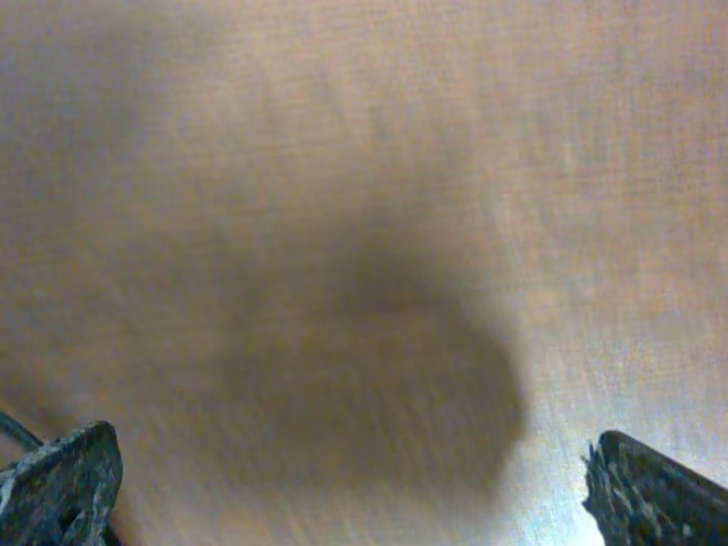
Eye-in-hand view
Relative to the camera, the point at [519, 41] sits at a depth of 13.0 centimeters.
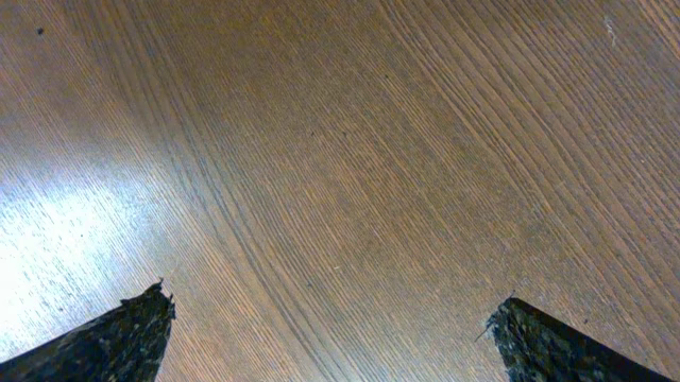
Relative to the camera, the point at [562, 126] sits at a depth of 19.3 centimeters.
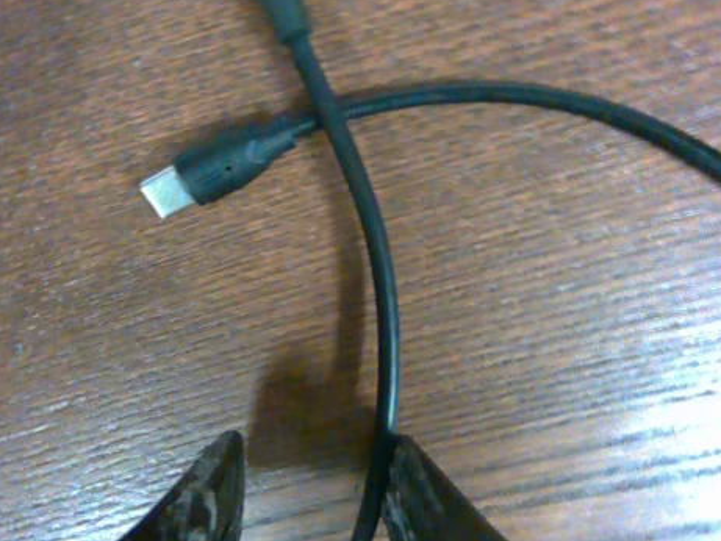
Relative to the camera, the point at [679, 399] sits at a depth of 9.6 centimeters.
